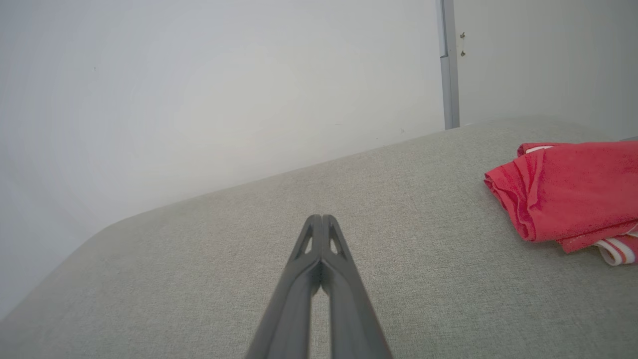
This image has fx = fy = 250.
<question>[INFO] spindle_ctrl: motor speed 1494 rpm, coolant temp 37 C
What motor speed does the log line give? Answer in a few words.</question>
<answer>1494 rpm</answer>
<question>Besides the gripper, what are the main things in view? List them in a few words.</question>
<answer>Red folded cloth, grey surface, white wall</answer>
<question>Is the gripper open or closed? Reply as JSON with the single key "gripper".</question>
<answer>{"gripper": "closed"}</answer>
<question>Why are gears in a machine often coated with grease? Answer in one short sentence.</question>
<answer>Grease reduces friction and wear between the gear teeth.</answer>
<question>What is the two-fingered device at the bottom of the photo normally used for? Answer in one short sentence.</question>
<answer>It is used for grasping and holding objects.</answer>
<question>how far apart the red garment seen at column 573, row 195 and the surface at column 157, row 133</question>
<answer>80.1 cm</answer>
